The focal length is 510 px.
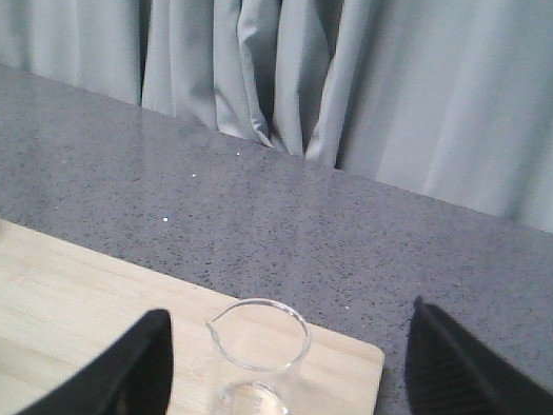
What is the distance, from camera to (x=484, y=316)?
0.415 metres

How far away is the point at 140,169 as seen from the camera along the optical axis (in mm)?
556

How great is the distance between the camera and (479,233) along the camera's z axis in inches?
21.41

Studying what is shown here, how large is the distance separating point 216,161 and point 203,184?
6.2cm

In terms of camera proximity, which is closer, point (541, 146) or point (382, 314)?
point (382, 314)

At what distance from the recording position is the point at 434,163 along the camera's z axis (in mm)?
594

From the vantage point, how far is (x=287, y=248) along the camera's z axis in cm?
46.2

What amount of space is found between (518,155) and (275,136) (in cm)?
29.0

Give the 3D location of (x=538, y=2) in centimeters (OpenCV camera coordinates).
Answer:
(25.5, -19.9, 49.3)

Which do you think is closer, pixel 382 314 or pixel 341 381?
pixel 341 381

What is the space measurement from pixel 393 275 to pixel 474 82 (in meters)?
0.235

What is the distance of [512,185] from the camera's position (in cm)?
57.7

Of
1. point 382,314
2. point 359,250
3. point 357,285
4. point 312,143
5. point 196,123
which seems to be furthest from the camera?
point 196,123

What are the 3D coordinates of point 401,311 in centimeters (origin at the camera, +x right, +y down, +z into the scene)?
(9.9, 8.2, 40.6)

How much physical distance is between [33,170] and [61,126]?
115 mm

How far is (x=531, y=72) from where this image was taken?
52.2 centimetres

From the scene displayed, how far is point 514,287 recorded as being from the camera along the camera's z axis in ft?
1.514

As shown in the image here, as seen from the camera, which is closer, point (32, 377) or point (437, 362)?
point (437, 362)

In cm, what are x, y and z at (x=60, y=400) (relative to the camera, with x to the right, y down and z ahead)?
(-3.2, 2.8, 7.8)

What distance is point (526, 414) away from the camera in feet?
0.234

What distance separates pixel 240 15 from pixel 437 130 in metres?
0.261

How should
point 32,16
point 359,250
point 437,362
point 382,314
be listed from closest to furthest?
point 437,362 < point 382,314 < point 359,250 < point 32,16

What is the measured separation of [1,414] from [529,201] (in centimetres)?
54.5
